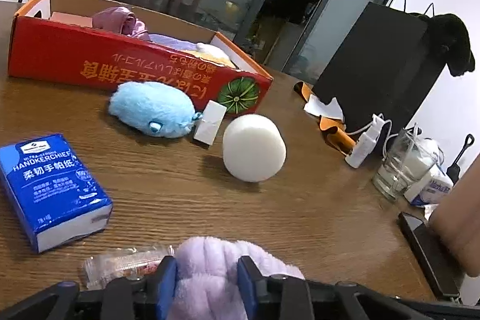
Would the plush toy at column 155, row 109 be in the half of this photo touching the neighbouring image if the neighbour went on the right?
no
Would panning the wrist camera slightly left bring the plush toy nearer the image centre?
yes
